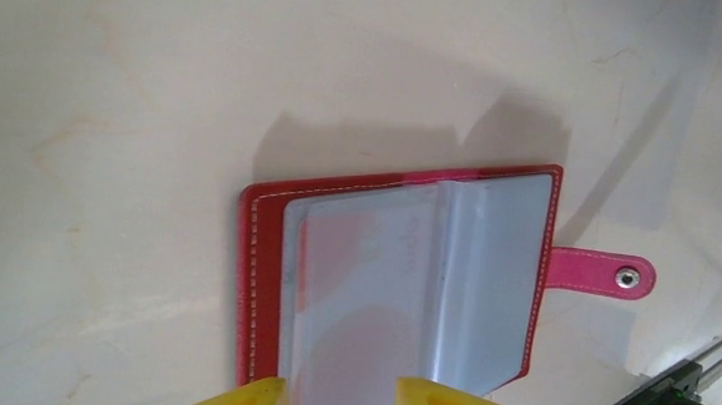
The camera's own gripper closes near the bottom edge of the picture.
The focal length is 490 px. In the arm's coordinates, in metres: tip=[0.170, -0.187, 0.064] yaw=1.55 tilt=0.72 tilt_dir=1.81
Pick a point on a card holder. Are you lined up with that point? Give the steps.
Card holder: pixel (378, 279)
Where the gripper would land, going straight down: (220, 312)
Gap right in the picture ≈ 0.050 m
Gap up in the picture ≈ -0.002 m
Picture right, in the arm's axes = (cos(yaw), sin(yaw)) = (cos(1.55), sin(1.55)) = (0.021, 1.000)
Picture up, in the arm's axes = (-sin(yaw), cos(yaw)) = (-1.000, 0.021)
Move = gap right × picture right + gap up × picture up = 0.050 × (0.021, 1.000) + (-0.002) × (-1.000, 0.021) = (0.003, 0.050) m
Target = tip + move = (0.170, -0.187) + (0.003, 0.050) = (0.173, -0.137) m
Length of the move = √(0.003² + 0.050²) = 0.050 m
Lined up (within 0.02 m)? 0.050 ≥ 0.02, so no
